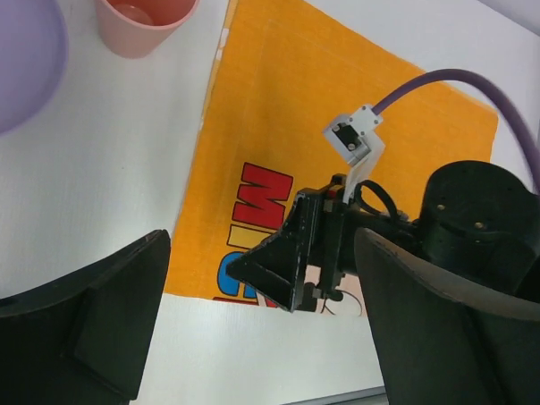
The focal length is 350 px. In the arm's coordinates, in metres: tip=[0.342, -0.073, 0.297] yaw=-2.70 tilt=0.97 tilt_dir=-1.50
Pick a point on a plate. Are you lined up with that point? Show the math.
Plate: at (16, 24)
Going straight down, the gripper lands at: (150, 209)
Offset right in the image: about -0.128 m
Offset up in the image: about 0.184 m
Image right, in the arm's axes = (cos(yaw), sin(yaw)) = (cos(-2.70), sin(-2.70)) = (-0.904, -0.427)
Image up, in the arm's axes = (-sin(yaw), cos(yaw)) = (0.427, -0.904)
Move = offset right * image right + offset up * image up = -0.128 * (-0.904, -0.427) + 0.184 * (0.427, -0.904) = (0.194, -0.112) m
Goal = tip + move = (0.342, -0.073) + (0.194, -0.112) = (0.536, -0.185) m
Distance to move = sqrt(0.194^2 + (-0.112)^2) = 0.224 m
Lined up (within 0.02 m)? 0.224 >= 0.02, so no
